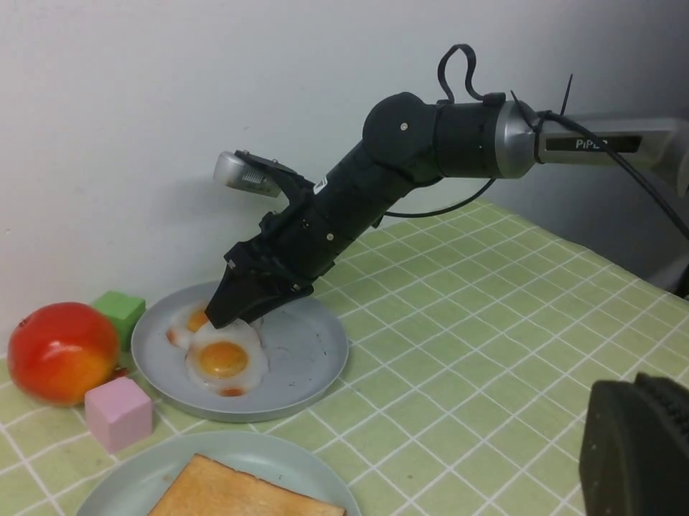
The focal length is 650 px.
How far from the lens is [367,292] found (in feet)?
2.418

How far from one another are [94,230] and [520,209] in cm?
68.6

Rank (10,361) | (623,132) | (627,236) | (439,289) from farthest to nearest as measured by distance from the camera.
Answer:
(627,236)
(439,289)
(10,361)
(623,132)

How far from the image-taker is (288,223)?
537 mm

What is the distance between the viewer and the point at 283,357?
0.620 metres

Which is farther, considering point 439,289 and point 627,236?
point 627,236

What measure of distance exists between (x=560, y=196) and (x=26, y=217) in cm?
85.7

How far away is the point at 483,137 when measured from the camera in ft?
1.486

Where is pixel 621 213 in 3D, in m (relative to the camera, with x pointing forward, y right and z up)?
(1.325, 0.578, 0.094)

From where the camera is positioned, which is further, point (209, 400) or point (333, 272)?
point (333, 272)

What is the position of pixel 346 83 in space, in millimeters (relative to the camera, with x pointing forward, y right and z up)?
(682, 2, 183)

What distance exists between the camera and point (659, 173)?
40.5cm

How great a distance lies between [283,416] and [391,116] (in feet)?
0.866

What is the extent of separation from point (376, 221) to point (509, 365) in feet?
0.737

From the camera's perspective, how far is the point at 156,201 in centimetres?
59.4

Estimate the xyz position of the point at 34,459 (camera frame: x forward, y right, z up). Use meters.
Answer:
(0.486, -0.224, -0.147)

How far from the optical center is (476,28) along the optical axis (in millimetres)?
776

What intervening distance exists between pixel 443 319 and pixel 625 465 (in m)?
0.632

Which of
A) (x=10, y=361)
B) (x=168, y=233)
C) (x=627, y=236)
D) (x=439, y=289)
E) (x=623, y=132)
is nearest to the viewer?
(x=623, y=132)

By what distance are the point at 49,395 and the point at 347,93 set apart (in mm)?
406

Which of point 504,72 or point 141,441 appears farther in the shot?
point 504,72

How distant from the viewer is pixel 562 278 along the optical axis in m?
0.815

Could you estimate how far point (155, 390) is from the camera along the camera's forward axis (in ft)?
1.786
